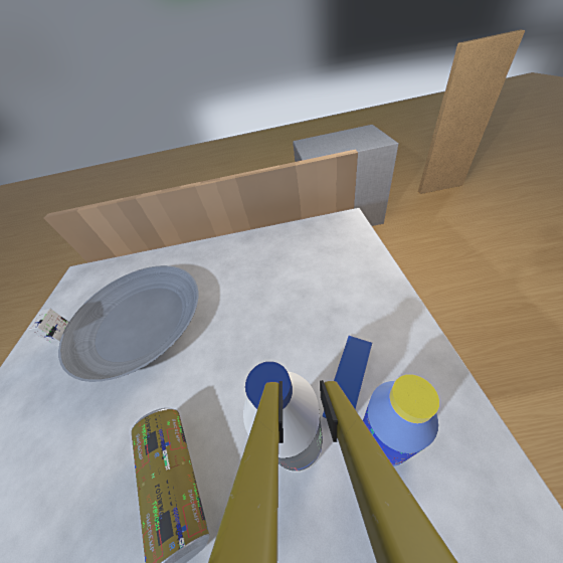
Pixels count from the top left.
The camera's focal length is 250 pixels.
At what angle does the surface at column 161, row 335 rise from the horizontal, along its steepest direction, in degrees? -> 1°
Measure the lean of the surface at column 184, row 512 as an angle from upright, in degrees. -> 45°
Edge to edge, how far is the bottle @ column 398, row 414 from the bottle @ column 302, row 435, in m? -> 0.043 m
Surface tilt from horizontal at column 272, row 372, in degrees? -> 0°
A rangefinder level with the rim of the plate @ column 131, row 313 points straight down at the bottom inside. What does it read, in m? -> 0.025 m
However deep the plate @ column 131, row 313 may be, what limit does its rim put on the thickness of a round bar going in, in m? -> 0.231 m
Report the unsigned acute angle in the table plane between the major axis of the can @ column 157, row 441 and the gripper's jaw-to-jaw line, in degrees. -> 60°
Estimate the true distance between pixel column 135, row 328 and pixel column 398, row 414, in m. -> 0.430 m
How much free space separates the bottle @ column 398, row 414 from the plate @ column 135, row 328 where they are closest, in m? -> 0.278 m
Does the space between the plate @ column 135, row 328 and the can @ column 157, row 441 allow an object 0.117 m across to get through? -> nope
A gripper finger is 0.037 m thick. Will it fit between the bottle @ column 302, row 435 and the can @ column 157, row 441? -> yep
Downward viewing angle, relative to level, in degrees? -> 46°
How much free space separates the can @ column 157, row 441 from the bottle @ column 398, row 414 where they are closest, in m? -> 0.172 m
